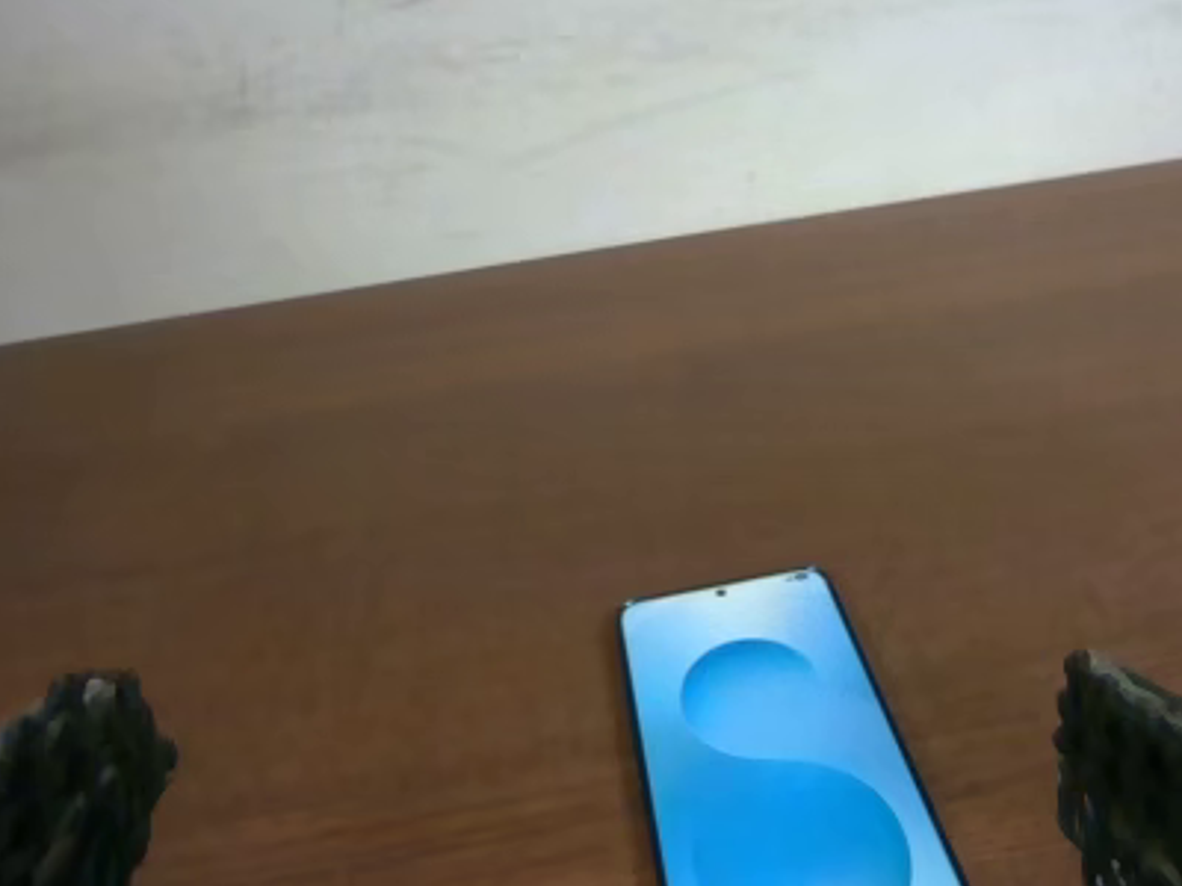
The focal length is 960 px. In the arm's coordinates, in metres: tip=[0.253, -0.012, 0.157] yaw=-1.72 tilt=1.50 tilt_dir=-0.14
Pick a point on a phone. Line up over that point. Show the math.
Phone: pixel (787, 804)
Going straight down, the gripper lands: below the image
Error right in the image ~ 0.028 m
Error up in the image ~ 0.102 m
Image right, in the arm's axes = (cos(yaw), sin(yaw)) = (cos(-1.72), sin(-1.72)) = (-0.149, -0.989)
Image up, in the arm's axes = (-sin(yaw), cos(yaw)) = (0.989, -0.149)
Move = error right * image right + error up * image up = 0.028 * (-0.149, -0.989) + 0.102 * (0.989, -0.149) = (0.097, -0.043) m
Goal = tip + move = (0.253, -0.012) + (0.097, -0.043) = (0.350, -0.055) m
Distance to move = sqrt(0.097**2 + (-0.043)**2) = 0.106 m
Lined up to begin with (within 0.02 m)? 0.106 >= 0.02, so no
